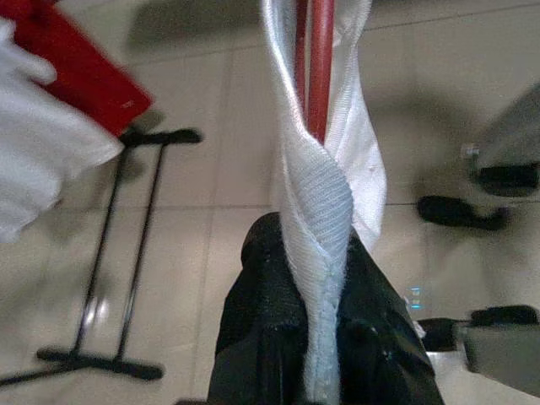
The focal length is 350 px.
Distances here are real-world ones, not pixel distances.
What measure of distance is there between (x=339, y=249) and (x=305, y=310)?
12 millimetres

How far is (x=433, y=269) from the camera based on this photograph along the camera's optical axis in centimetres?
77.2

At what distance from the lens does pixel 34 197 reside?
69.2 cm

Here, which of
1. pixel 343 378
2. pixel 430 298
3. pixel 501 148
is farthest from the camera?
pixel 430 298

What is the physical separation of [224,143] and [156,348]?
58.4 centimetres

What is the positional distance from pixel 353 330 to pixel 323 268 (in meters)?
0.011

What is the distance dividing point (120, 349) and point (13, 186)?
1.614 feet

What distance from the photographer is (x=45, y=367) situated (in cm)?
92.2

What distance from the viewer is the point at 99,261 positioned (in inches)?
38.91

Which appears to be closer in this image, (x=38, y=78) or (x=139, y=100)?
(x=38, y=78)

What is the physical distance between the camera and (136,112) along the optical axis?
879 mm

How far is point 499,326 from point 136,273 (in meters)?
0.841

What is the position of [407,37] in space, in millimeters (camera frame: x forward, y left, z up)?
(944, -370, 471)

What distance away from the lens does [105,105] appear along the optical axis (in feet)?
2.633

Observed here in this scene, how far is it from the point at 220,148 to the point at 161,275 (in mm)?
391

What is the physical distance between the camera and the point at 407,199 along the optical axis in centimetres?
82.5

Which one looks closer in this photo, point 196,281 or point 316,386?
point 316,386

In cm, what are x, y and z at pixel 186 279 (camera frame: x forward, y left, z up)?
(90.6, 23.6, -19.7)

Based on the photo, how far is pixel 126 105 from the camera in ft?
2.791

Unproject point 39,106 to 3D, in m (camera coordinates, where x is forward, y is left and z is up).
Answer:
(0.599, 0.419, 0.177)

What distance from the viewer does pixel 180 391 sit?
0.837m

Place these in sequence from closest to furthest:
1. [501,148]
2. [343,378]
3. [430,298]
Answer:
[343,378] → [501,148] → [430,298]

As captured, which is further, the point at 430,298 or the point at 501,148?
the point at 430,298
